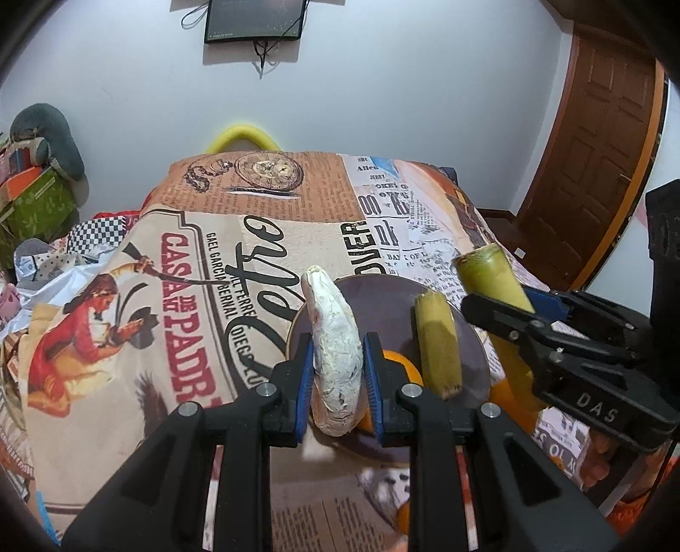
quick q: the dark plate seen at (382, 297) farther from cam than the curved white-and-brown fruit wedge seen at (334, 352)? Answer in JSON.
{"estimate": true}
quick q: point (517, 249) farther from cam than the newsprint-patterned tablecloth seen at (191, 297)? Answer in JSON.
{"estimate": true}
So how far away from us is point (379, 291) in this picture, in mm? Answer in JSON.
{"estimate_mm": 269}
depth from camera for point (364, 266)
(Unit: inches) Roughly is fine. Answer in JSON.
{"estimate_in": 13}
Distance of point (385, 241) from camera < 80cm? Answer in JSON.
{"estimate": true}
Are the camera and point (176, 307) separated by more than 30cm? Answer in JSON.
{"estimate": false}
